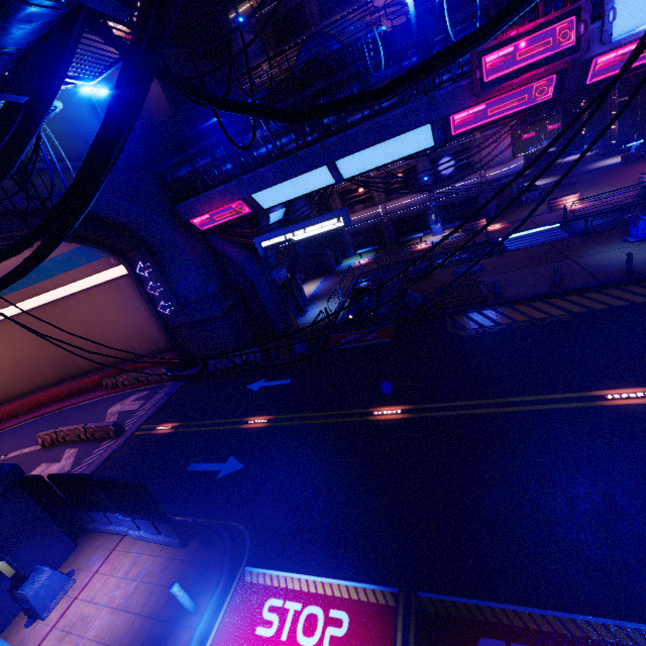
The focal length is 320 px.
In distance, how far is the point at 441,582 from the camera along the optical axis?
7297mm

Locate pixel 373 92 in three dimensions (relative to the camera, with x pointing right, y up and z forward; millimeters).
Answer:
(461, 2086, 2922)

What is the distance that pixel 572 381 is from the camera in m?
11.1

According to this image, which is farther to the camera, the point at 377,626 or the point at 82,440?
the point at 82,440

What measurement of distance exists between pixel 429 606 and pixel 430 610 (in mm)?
72

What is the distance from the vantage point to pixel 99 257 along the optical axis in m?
21.6

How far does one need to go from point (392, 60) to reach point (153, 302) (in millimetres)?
19781

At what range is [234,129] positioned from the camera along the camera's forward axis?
1616 cm

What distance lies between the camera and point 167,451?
613 inches

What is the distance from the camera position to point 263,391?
17609mm

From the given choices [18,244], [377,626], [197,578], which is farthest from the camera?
[197,578]

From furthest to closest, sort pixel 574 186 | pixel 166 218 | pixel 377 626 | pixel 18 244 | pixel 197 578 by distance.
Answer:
pixel 574 186, pixel 166 218, pixel 197 578, pixel 377 626, pixel 18 244

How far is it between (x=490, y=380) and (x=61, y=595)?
16.1 metres

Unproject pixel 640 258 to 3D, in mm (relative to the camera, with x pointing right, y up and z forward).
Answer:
(16094, 3249, 16375)

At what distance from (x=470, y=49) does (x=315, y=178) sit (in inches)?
601

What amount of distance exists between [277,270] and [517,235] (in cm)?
1947

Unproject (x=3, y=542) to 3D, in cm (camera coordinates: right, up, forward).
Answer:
(-991, -681, 1002)

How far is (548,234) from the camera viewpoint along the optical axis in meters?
24.1

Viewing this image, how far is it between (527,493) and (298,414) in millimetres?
9018

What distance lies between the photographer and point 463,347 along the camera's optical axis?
591 inches

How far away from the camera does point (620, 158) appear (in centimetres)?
3709

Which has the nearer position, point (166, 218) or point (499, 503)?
point (499, 503)

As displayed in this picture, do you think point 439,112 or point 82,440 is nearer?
point 439,112
